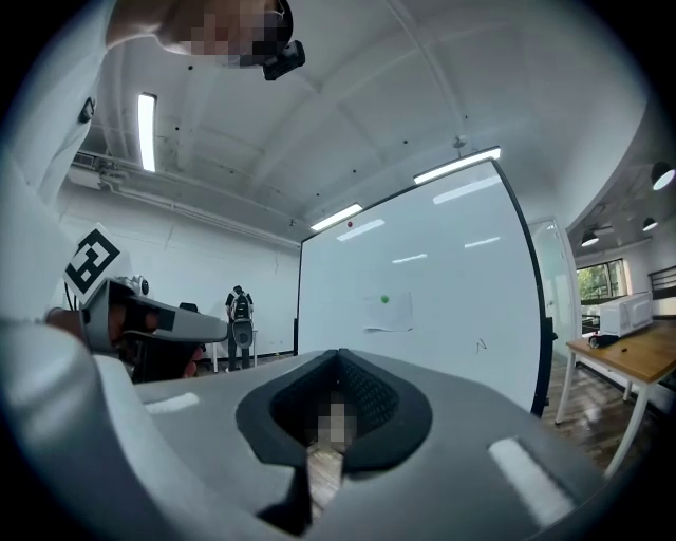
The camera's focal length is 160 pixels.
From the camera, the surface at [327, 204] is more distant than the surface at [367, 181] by 67 cm.
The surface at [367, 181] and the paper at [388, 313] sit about 316 cm from each other.
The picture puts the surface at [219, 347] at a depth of 231 cm.
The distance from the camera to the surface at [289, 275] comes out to 375 cm.
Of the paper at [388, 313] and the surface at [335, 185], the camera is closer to the paper at [388, 313].
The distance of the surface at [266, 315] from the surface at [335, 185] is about 315 cm.
